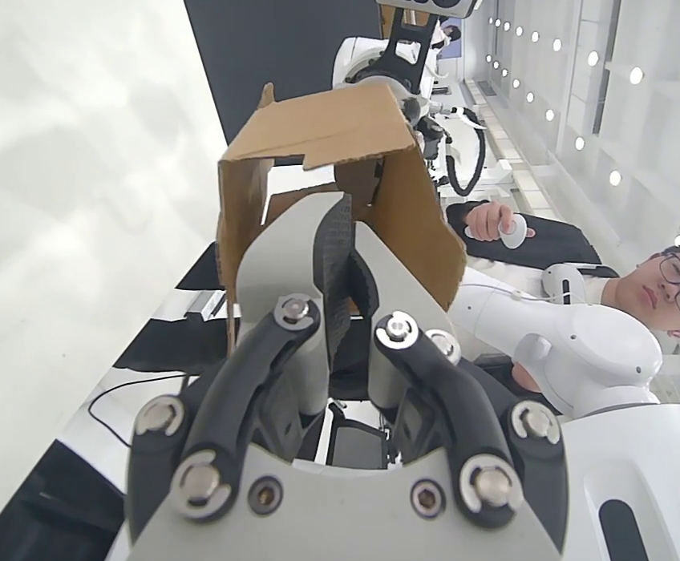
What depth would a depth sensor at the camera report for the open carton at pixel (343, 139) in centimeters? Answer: 16.2 centimeters
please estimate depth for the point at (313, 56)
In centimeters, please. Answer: 98.6 centimeters
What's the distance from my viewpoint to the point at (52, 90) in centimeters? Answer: 32.8 centimeters
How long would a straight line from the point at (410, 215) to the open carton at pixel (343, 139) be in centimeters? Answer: 4.8 centimeters
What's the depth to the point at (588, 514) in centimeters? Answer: 28.9 centimeters
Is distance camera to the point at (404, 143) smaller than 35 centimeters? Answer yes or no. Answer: yes
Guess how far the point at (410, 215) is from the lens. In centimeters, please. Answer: 17.9 centimeters
